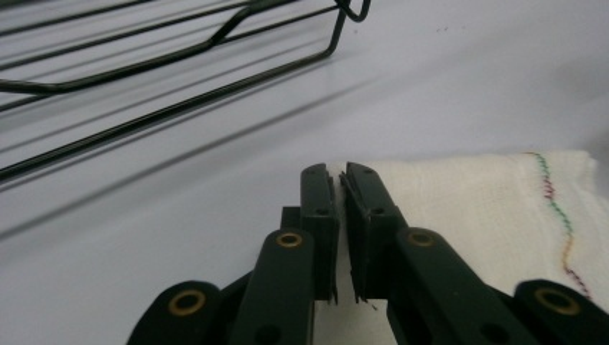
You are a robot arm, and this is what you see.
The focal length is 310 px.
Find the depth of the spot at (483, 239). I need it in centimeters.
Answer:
11.0
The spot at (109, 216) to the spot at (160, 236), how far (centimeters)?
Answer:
2.2
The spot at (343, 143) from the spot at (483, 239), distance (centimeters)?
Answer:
7.2
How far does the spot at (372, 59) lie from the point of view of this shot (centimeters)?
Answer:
18.2
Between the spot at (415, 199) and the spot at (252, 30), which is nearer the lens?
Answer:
spot at (415, 199)
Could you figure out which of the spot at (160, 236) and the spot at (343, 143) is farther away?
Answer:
spot at (343, 143)
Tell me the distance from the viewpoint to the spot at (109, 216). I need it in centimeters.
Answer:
12.4
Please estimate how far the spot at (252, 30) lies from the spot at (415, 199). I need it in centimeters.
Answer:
13.4
